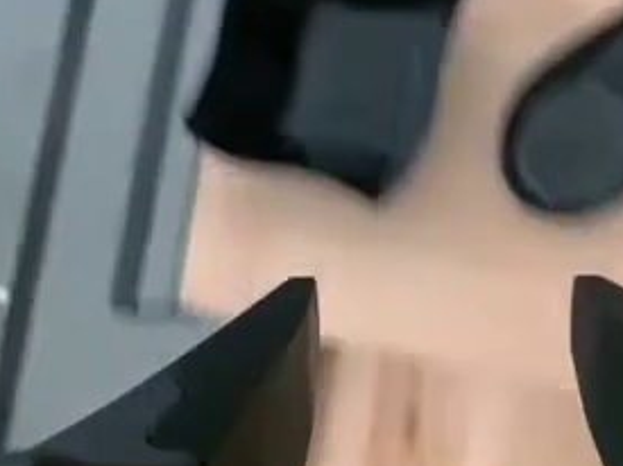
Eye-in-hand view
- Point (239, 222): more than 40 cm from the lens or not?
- No
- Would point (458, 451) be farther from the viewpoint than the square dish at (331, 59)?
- Yes
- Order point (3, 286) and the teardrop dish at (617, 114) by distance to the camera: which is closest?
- Of point (3, 286) and the teardrop dish at (617, 114), the lower depth value goes to the teardrop dish at (617, 114).
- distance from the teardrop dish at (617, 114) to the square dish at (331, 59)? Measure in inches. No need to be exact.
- The estimated distance from the square dish at (331, 59) to the teardrop dish at (617, 114) is 4 in.
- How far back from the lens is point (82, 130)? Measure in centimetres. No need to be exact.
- In this image, the depth of point (82, 130) is roughly 166 cm.
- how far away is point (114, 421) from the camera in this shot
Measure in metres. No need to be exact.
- The range from the camera to point (114, 421) is 0.07 m.
